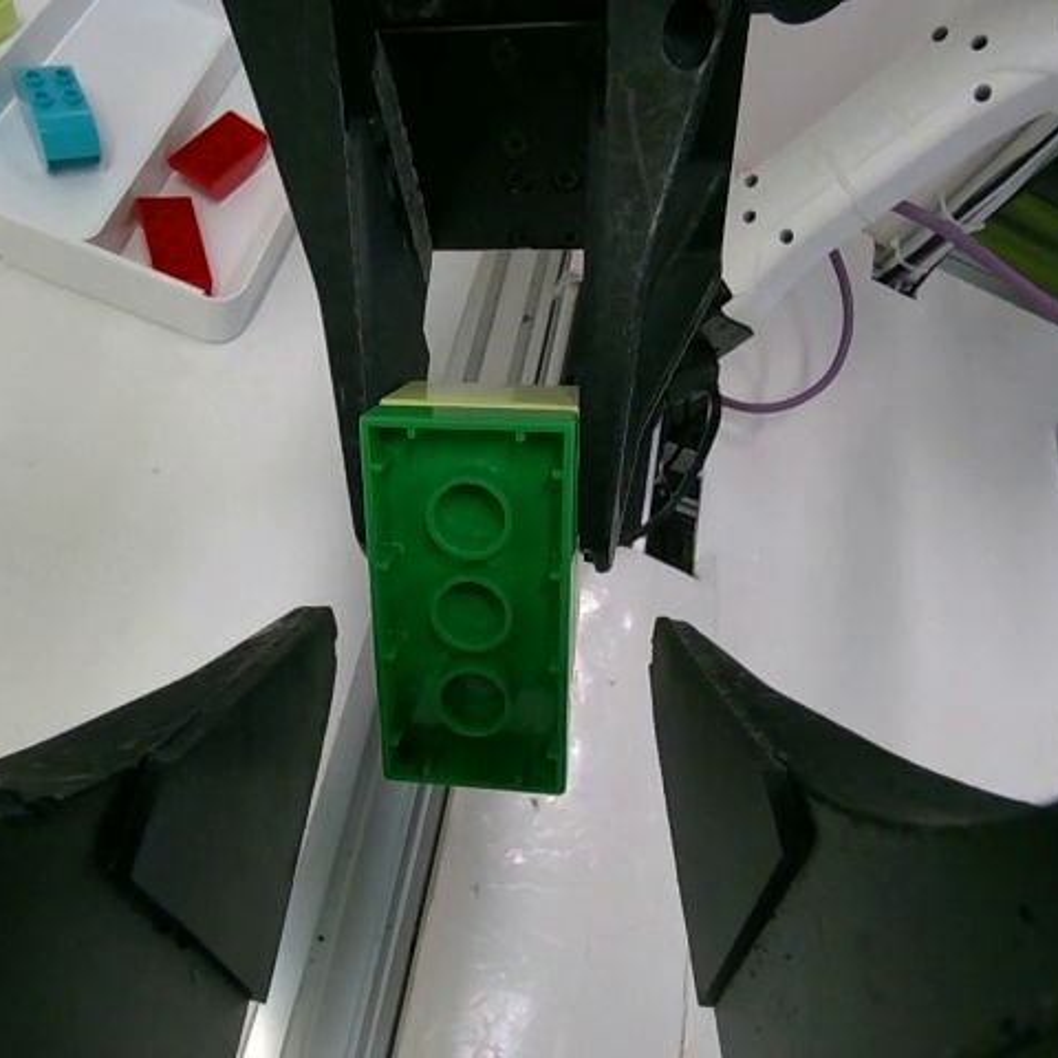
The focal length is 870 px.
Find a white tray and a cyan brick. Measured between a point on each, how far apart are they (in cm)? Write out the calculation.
White tray: pixel (36, 243), depth: about 47.1 cm
Cyan brick: pixel (56, 117), depth: about 50.1 cm
Difference across the image: about 8.5 cm
Depth difference = 50.1 - 47.1 = 3.0 cm
Distance = sqrt(difference across the image^2 + depth difference^2) = sqrt(8.5^2 + 3.0^2) = 9.0 cm
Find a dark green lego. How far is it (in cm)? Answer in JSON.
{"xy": [472, 620], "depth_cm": 14.3}
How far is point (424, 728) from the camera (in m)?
0.155
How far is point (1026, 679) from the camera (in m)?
0.636
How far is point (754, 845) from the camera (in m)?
0.081
